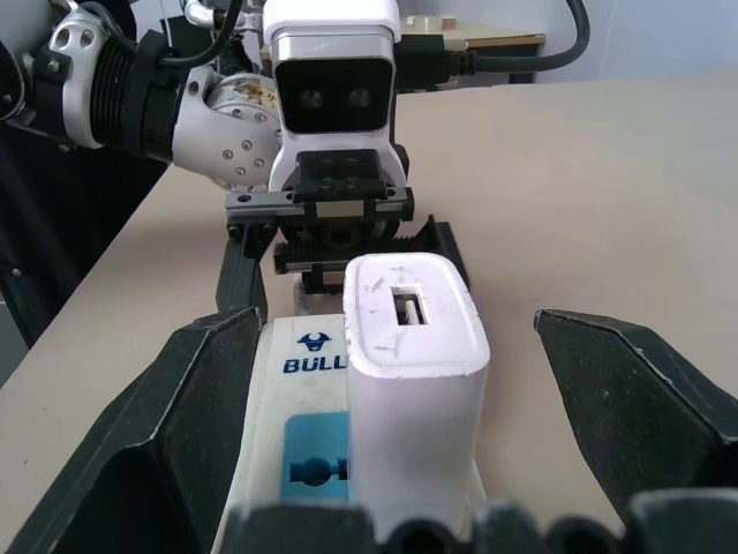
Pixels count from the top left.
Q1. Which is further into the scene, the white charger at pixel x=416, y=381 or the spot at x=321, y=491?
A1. spot at x=321, y=491

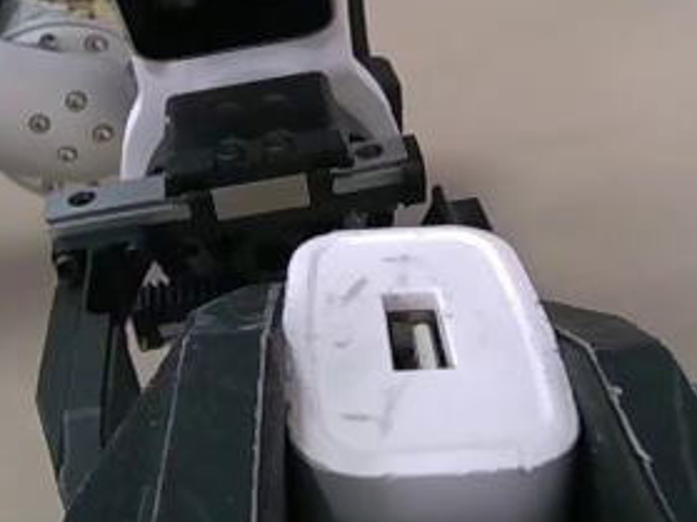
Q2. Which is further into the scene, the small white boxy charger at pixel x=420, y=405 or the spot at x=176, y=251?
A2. spot at x=176, y=251

